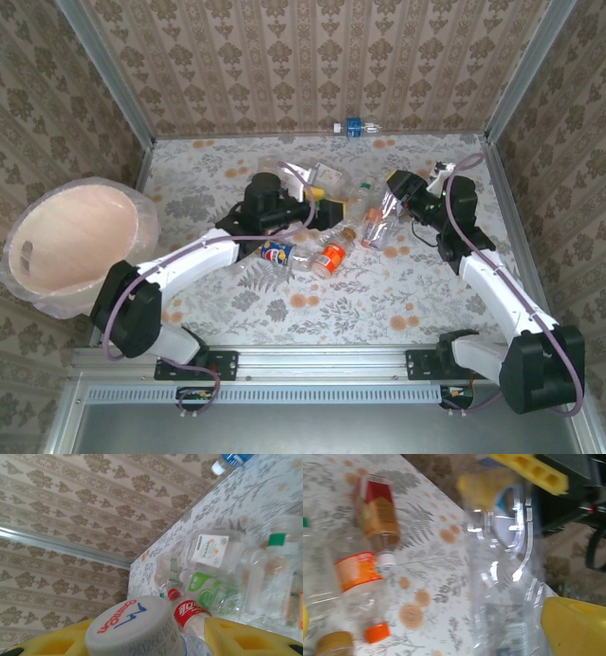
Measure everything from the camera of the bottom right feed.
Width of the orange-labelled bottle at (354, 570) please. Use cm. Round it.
5 cm

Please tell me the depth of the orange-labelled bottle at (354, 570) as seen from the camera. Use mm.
306 mm

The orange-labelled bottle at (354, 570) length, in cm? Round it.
16 cm

